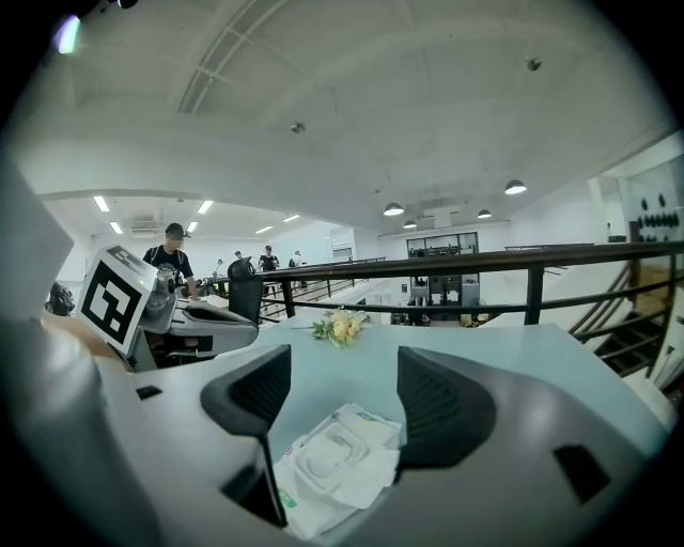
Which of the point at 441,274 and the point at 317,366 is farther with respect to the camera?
the point at 441,274

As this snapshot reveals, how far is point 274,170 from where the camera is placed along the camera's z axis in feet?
8.20

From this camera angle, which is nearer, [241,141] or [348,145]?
[241,141]

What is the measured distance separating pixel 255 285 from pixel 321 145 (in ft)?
10.68

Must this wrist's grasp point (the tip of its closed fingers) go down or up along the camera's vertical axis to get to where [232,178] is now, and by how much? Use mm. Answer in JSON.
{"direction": "up", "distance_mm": 1456}

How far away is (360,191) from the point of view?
15.568 feet

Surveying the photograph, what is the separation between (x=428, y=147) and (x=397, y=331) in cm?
422.6

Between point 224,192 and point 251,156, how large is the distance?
30.62 inches

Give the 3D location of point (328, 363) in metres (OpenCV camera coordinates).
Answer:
(-0.040, 0.261, 0.419)

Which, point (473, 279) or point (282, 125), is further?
point (473, 279)

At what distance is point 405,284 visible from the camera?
283.83 inches

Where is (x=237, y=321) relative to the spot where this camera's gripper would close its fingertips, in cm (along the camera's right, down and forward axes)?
(-12.3, 0.8, 6.8)

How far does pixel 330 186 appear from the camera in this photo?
149.00 inches

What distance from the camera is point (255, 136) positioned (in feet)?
6.60

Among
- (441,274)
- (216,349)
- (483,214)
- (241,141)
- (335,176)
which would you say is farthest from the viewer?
(483,214)

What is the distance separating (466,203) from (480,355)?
6956 millimetres

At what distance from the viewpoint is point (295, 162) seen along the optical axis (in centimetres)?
279.4

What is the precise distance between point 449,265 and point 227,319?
698 millimetres

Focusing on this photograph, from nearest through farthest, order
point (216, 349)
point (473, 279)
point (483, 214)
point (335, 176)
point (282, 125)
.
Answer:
point (216, 349), point (282, 125), point (335, 176), point (483, 214), point (473, 279)

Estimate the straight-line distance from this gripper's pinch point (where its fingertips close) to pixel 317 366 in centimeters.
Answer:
37.1

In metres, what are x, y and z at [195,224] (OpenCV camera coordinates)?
(-4.495, -1.423, 3.789)

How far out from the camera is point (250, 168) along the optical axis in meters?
2.15

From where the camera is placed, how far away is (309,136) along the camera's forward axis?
8.336 ft

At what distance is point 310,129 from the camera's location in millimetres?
2386

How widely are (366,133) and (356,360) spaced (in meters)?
3.70

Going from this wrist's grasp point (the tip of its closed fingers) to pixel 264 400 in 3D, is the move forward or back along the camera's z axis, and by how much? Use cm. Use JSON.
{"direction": "back", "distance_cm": 4.3}

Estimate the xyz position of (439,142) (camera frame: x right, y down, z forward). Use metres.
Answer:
(2.149, -2.863, 2.684)
